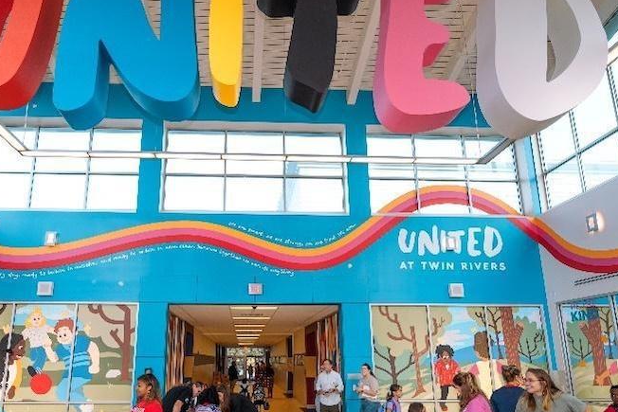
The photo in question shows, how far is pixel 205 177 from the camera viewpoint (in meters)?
10.0

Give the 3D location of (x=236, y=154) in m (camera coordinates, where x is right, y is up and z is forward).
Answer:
(-1.13, 0.76, 6.95)

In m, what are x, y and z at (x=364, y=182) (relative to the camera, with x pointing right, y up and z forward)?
(1.21, 0.49, 10.23)

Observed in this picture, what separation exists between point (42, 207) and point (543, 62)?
946 centimetres

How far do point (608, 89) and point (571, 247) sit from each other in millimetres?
3030

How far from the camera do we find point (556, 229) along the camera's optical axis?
9660mm

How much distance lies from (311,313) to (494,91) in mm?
8595

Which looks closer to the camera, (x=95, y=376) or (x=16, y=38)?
(x=16, y=38)

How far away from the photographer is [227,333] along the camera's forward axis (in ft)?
55.0

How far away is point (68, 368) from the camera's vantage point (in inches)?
323

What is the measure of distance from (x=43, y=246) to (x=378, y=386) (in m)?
7.31

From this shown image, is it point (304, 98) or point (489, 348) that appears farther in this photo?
point (489, 348)

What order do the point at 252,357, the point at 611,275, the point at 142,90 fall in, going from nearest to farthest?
1. the point at 142,90
2. the point at 611,275
3. the point at 252,357

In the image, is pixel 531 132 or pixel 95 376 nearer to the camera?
pixel 531 132

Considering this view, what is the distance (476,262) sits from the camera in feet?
32.3

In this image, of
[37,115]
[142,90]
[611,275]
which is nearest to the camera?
[142,90]

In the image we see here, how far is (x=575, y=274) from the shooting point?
902 cm

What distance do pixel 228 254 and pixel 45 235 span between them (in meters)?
3.77

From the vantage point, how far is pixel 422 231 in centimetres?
992

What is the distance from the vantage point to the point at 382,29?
3.77 metres

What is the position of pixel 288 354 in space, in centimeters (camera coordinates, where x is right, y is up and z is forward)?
(-96, -681, 1992)

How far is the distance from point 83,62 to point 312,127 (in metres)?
7.69

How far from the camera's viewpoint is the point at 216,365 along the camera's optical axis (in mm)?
22692
